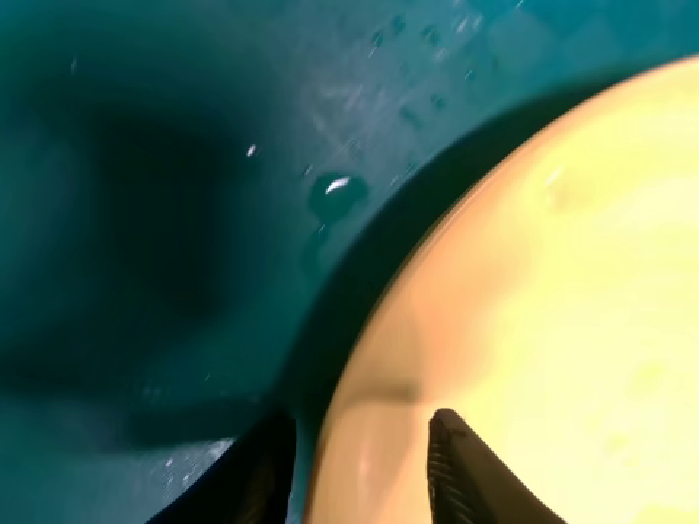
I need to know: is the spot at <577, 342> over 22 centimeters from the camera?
nope
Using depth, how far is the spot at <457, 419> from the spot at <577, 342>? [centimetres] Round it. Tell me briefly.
My estimate is 3 centimeters.
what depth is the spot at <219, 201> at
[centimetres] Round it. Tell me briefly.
9 centimeters.
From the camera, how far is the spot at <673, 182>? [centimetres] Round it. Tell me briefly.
10 centimeters from the camera.
